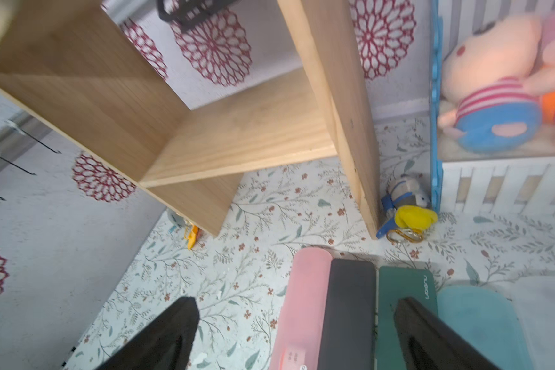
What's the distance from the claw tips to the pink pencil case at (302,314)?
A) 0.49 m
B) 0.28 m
B
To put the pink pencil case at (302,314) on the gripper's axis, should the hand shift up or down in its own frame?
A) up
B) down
B
